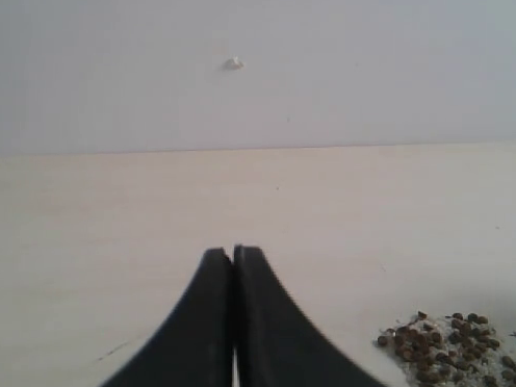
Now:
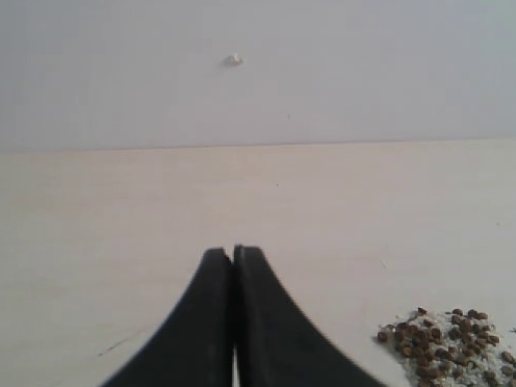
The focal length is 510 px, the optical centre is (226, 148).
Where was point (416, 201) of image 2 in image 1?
[416, 204]
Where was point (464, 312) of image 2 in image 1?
[464, 316]
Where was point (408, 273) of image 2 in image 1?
[408, 276]
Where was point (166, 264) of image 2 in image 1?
[167, 268]
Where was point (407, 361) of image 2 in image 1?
[407, 365]
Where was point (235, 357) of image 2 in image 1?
on the gripper
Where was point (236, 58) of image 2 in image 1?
[236, 62]
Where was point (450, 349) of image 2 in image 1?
[451, 353]
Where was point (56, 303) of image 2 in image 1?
[57, 306]
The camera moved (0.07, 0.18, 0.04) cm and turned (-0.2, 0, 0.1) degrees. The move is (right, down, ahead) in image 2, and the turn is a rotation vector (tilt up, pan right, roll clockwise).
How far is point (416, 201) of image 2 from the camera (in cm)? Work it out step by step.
Match in image 1: (416, 204)
Lens distortion: small
Without the rotation = (416, 204) rotated by (0.2, 0, -0.1) degrees = (416, 202)
Disparity in y = 202 - 201 = 1 px, too small to triangulate
Estimated depth: about 60.1 cm
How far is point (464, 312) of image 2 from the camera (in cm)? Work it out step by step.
Match in image 1: (464, 316)
Lens distortion: small
Without the rotation = (464, 316) rotated by (0.2, 0, -0.1) degrees = (464, 314)
Disparity in y = 314 - 312 = 2 px, too small to triangulate
Estimated depth: about 42.9 cm
